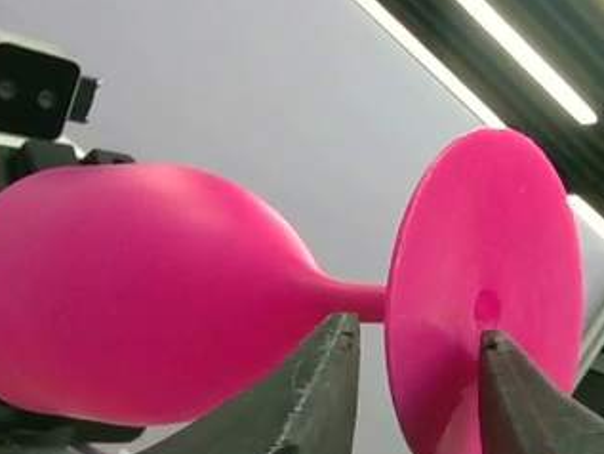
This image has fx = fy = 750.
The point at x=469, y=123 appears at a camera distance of 96cm.
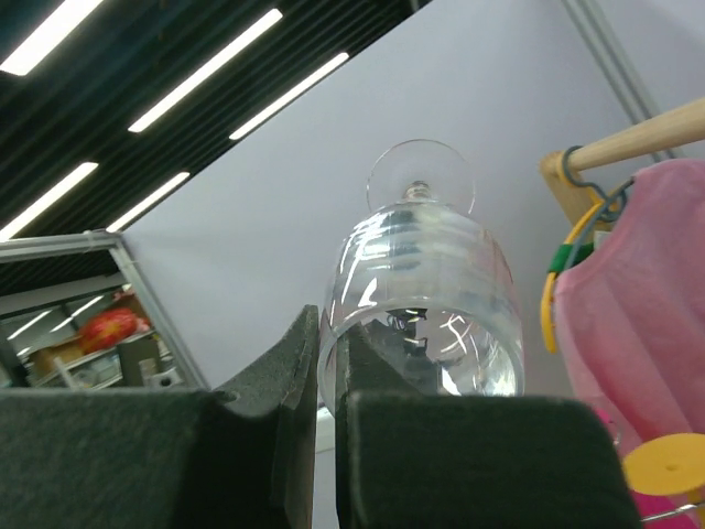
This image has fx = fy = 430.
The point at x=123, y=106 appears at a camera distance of 243cm.
